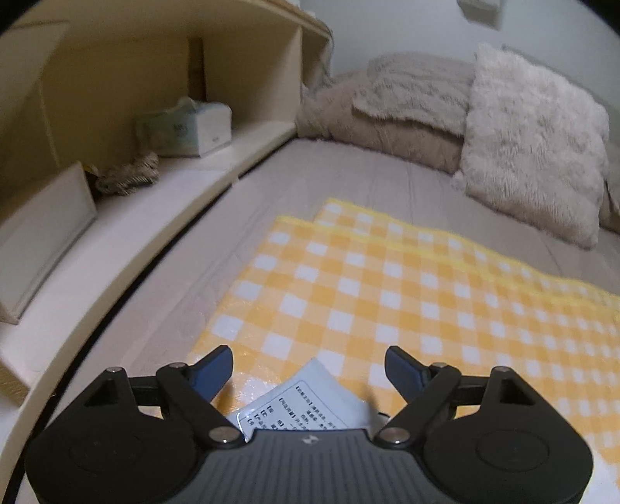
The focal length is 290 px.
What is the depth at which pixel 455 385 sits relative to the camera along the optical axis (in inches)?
3.24

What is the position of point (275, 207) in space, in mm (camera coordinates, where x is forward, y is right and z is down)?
(347, -43, -92)

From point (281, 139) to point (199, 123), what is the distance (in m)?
0.193

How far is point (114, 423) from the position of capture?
5.4 cm

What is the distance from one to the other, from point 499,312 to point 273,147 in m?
0.463

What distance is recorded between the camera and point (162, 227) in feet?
0.851

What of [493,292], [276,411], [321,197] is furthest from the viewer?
[321,197]

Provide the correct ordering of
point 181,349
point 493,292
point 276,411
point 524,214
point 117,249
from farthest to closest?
point 524,214 → point 493,292 → point 117,249 → point 181,349 → point 276,411

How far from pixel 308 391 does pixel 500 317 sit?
219 millimetres

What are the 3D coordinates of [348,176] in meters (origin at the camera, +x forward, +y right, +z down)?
(0.460, 0.065, -0.179)

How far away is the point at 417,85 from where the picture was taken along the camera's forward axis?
0.488 meters

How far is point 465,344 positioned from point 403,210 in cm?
23.2

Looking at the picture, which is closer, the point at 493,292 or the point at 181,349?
the point at 181,349

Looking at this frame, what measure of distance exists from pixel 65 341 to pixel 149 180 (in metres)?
0.258

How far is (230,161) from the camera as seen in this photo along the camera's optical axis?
39.9 cm

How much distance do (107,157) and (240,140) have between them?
10.02 inches

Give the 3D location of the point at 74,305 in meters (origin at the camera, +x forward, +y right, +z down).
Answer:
(0.179, -0.194, 0.019)

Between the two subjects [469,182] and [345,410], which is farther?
[469,182]

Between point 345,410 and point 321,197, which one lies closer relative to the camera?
point 345,410

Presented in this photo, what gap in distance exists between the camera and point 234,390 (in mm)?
173

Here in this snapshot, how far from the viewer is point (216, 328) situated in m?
0.208

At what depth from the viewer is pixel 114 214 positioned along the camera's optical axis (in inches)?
11.13

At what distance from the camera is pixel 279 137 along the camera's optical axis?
52.1 cm
